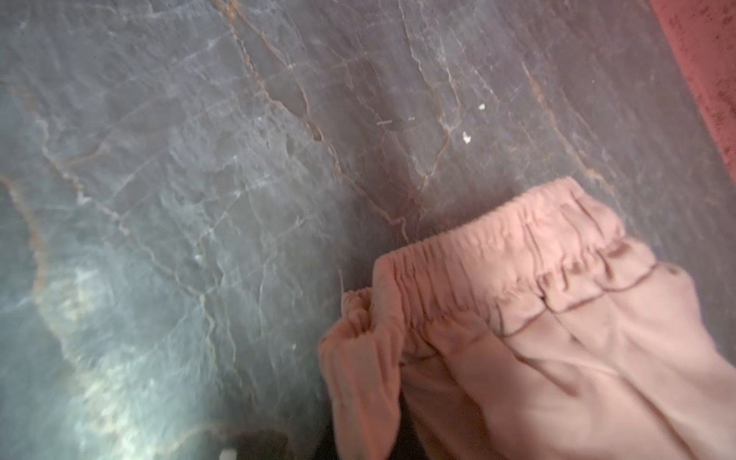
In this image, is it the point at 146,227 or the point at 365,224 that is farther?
the point at 365,224

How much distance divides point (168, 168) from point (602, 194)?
0.934ft

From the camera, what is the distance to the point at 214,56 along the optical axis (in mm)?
115

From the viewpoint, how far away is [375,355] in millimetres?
76

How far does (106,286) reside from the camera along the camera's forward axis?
0.087 metres

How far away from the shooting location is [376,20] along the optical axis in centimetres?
15.3

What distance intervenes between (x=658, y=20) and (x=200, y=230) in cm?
55.6

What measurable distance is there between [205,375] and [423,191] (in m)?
0.122

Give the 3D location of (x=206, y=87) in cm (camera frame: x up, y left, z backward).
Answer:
(5.4, 6.7, -11.1)

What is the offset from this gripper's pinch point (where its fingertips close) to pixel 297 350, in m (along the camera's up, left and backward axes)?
(0.002, 0.026, -0.010)

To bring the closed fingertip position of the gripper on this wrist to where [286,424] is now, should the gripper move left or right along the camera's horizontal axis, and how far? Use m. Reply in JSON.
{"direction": "left", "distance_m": 0.028}

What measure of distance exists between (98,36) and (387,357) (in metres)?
0.154

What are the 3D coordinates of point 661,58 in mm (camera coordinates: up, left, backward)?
(183, -354, -307)

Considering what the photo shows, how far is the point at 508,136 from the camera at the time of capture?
17.7 cm

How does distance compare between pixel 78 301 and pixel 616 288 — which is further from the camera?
pixel 616 288

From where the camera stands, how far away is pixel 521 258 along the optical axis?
0.114 metres

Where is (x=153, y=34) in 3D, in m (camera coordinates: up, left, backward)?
(0.073, 0.087, -0.107)

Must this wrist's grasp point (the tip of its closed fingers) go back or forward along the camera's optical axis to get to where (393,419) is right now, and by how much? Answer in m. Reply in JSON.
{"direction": "back", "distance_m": 0.030}

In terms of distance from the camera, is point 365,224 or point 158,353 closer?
point 158,353

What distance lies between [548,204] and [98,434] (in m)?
0.182

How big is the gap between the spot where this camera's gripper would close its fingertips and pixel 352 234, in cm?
5.3

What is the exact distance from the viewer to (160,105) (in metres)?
0.103

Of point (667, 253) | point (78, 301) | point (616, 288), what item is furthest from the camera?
point (667, 253)

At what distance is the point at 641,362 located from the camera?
100mm

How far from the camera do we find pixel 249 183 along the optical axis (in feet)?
0.361

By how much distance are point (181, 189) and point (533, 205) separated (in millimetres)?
148

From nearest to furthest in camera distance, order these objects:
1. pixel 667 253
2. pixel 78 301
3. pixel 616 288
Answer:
pixel 78 301
pixel 616 288
pixel 667 253
